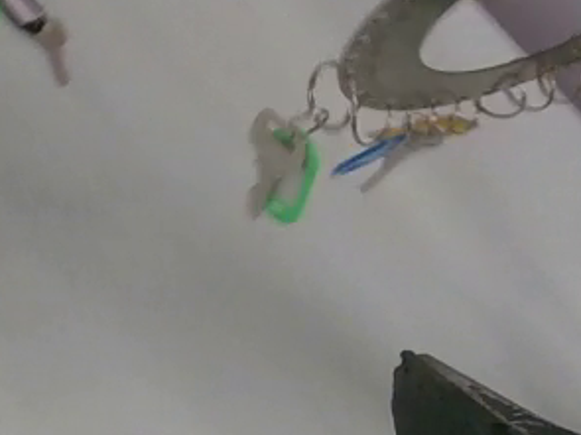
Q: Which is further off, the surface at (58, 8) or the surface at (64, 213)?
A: the surface at (58, 8)
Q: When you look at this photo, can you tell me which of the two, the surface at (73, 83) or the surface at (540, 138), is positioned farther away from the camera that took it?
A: the surface at (540, 138)
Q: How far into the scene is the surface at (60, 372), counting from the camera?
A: 16.5 inches
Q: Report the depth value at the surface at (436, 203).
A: 25.0 inches
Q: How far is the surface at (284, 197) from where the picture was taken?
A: 22.1 inches
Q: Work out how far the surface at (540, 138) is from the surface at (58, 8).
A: 16.1 inches
